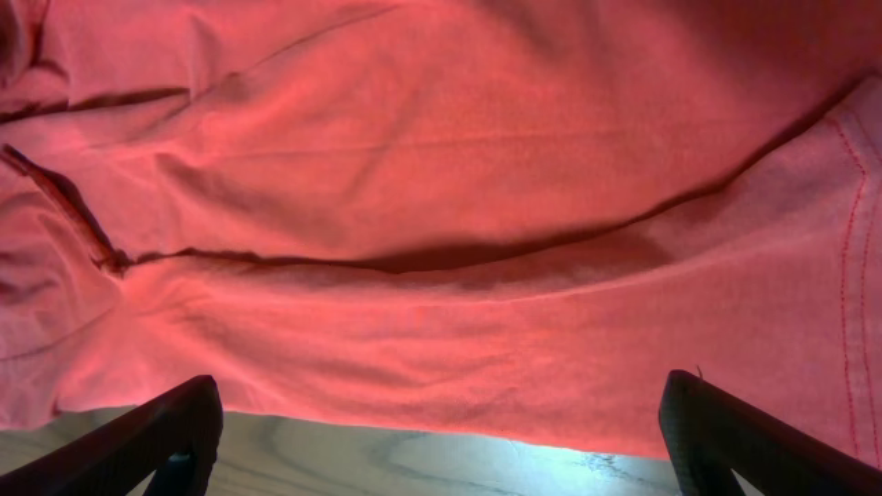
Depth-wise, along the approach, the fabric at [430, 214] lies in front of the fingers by 0.149 metres.
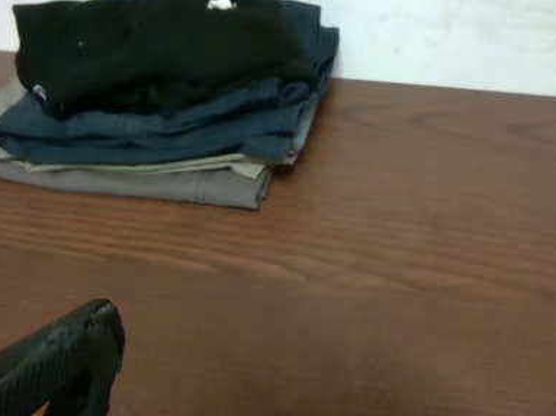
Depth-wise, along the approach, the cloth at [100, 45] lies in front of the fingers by 0.315 metres.
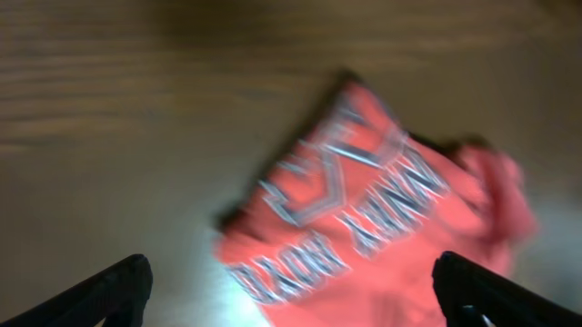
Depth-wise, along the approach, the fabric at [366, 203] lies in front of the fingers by 0.162 metres.
